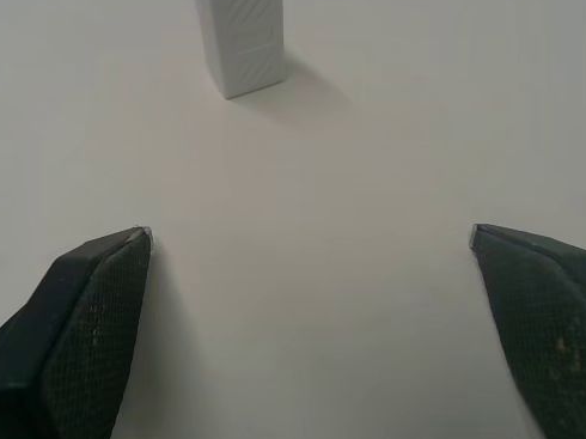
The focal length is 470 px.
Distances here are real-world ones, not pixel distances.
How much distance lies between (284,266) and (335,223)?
1.6 cm

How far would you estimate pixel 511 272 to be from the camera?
3.35 inches

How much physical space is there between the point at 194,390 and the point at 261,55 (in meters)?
0.084

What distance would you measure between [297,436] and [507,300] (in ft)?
0.146

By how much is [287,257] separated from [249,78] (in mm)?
55

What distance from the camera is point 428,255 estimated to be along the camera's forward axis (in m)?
0.102

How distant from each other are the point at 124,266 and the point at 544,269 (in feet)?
0.226

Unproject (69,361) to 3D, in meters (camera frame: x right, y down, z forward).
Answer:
(-0.029, 0.019, 0.062)

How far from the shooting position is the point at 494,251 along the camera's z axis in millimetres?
90

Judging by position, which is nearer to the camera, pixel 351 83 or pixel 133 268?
pixel 133 268

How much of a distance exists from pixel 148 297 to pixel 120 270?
0.058ft

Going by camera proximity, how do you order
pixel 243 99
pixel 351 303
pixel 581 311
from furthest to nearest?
pixel 243 99
pixel 351 303
pixel 581 311

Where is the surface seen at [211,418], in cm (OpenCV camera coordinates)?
(-1.4, 3.5, 8.3)

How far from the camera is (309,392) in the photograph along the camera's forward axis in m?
0.086

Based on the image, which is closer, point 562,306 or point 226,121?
point 562,306

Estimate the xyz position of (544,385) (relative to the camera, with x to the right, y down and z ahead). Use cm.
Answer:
(3.9, 2.6, 7.6)

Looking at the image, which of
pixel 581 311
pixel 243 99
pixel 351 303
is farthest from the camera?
pixel 243 99

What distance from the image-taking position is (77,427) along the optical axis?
0.209ft

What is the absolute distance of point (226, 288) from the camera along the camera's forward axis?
0.317ft

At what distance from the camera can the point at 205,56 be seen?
14.0 cm

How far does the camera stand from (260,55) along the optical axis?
4.85 inches

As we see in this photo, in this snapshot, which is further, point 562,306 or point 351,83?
point 351,83

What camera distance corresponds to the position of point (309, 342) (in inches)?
3.57
